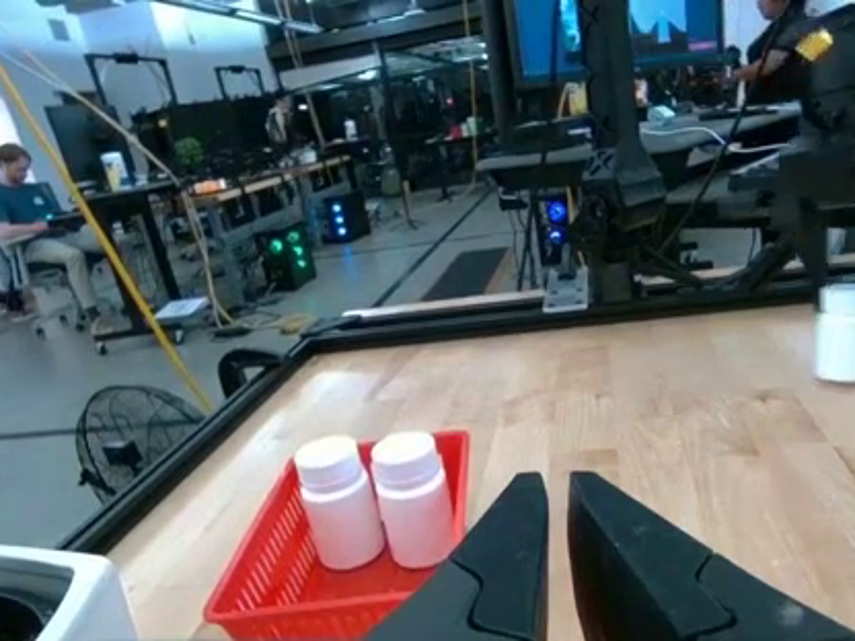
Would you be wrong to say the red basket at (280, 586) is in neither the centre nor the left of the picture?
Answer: yes
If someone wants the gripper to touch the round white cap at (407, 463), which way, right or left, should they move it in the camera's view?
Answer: left
